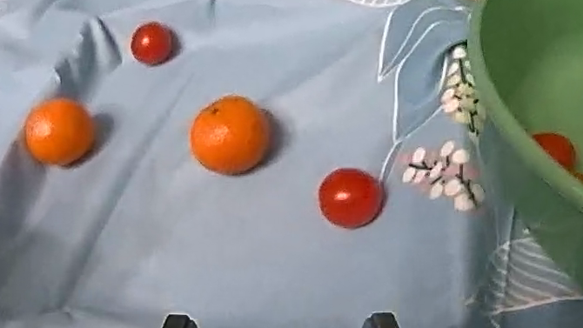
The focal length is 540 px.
What would you say the width of the orange located at (231, 133) is (millimetres)? Spell it out. Forty-three millimetres
Width of the small red tomato located at (352, 196) please. (in millimetres) Spell it out. Twenty-nine millimetres
